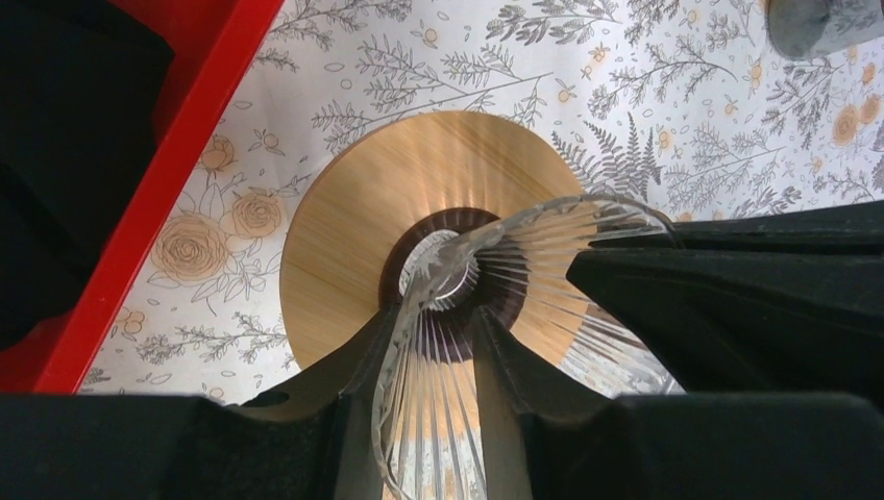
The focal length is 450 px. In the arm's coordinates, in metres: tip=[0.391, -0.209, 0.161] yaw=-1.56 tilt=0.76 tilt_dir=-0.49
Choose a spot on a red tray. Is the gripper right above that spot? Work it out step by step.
Red tray: pixel (200, 21)
Going straight down, the gripper lands at: (340, 235)
Offset right in the image ~ -0.068 m
Offset up in the image ~ 0.117 m
Image right, in the arm's axes = (cos(yaw), sin(yaw)) = (cos(-1.56), sin(-1.56)) = (0.011, -1.000)
Image up, in the arm's axes = (-sin(yaw), cos(yaw)) = (1.000, 0.011)
Move = offset right * image right + offset up * image up = -0.068 * (0.011, -1.000) + 0.117 * (1.000, 0.011) = (0.116, 0.069) m
Target = tip + move = (0.391, -0.209) + (0.116, 0.069) = (0.507, -0.140) m
Length of the move = sqrt(0.116**2 + 0.069**2) = 0.135 m
Lined up (within 0.02 m)? 0.135 >= 0.02, so no
